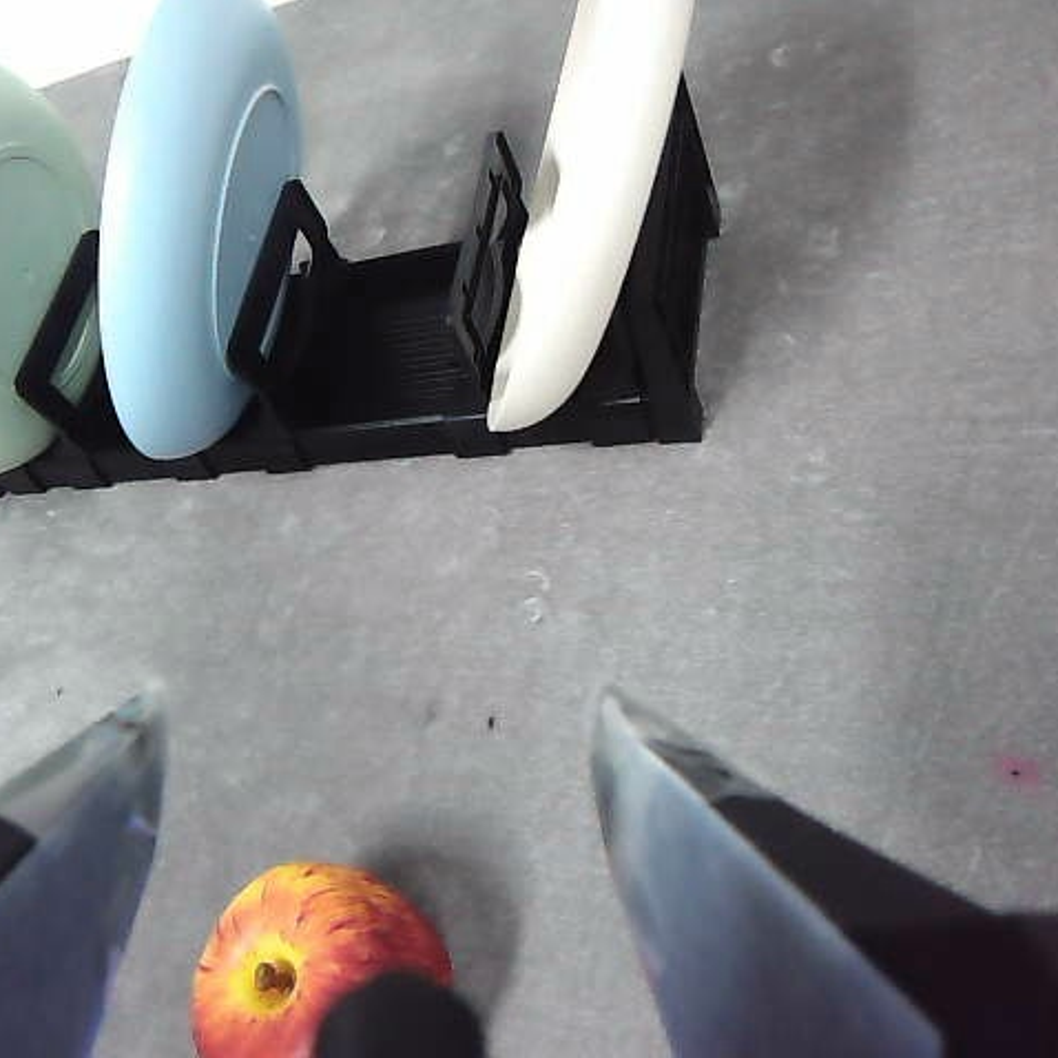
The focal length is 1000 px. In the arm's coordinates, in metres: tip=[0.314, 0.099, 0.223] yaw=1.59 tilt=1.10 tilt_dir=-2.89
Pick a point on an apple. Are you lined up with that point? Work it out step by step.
Apple: pixel (313, 930)
Where the gripper would land if it went straight down: (674, 1043)
Offset right in the image ≈ -0.084 m
Offset up in the image ≈ 0.022 m
Image right, in the arm's axes = (cos(yaw), sin(yaw)) = (cos(1.59), sin(1.59)) = (-0.019, 1.000)
Image up, in the arm's axes = (-sin(yaw), cos(yaw)) = (-1.000, -0.019)
Move = offset right × image right + offset up × image up = -0.084 × (-0.019, 1.000) + 0.022 × (-1.000, -0.019) = (-0.020, -0.084) m
Goal = tip + move = (0.314, 0.099) + (-0.020, -0.084) = (0.294, 0.015) m
Length of the move = √((-0.020)² + (-0.084)²) = 0.086 m
Lined up (within 0.02 m)? 0.086 ≥ 0.02, so no
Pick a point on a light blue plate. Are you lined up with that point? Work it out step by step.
Light blue plate: pixel (204, 149)
Where the gripper would land if it went straight down: (674, 1043)
Offset right in the image ≈ -0.084 m
Offset up in the image ≈ 0.251 m
Image right, in the arm's axes = (cos(yaw), sin(yaw)) = (cos(1.59), sin(1.59)) = (-0.019, 1.000)
Image up, in the arm's axes = (-sin(yaw), cos(yaw)) = (-1.000, -0.019)
Move = offset right × image right + offset up × image up = -0.084 × (-0.019, 1.000) + 0.251 × (-1.000, -0.019) = (-0.249, -0.089) m
Goal = tip + move = (0.314, 0.099) + (-0.249, -0.089) = (0.065, 0.010) m
Length of the move = √((-0.249)² + (-0.089)²) = 0.264 m
Lined up (within 0.02 m)? 0.264 ≥ 0.02, so no
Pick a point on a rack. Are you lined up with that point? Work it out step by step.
Rack: pixel (377, 370)
Where the gripper would land if it went straight down: (674, 1043)
Offset right in the image ≈ -0.083 m
Offset up in the image ≈ 0.288 m
Image right, in the arm's axes = (cos(yaw), sin(yaw)) = (cos(1.59), sin(1.59)) = (-0.019, 1.000)
Image up, in the arm's axes = (-sin(yaw), cos(yaw)) = (-1.000, -0.019)
Move = offset right × image right + offset up × image up = -0.083 × (-0.019, 1.000) + 0.288 × (-1.000, -0.019) = (-0.286, -0.088) m
Goal = tip + move = (0.314, 0.099) + (-0.286, -0.088) = (0.028, 0.011) m
Length of the move = √((-0.286)² + (-0.088)²) = 0.299 m
Lined up (within 0.02 m)? 0.299 ≥ 0.02, so no
